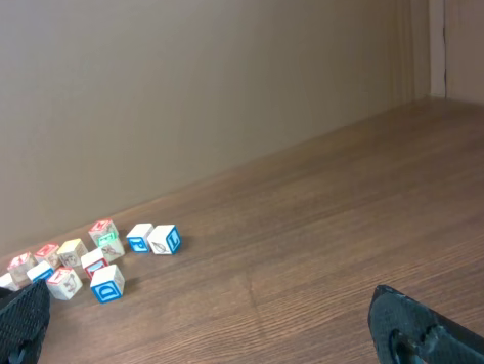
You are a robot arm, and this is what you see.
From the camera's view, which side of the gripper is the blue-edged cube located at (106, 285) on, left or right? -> left
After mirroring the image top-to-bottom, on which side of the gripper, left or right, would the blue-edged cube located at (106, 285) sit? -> left
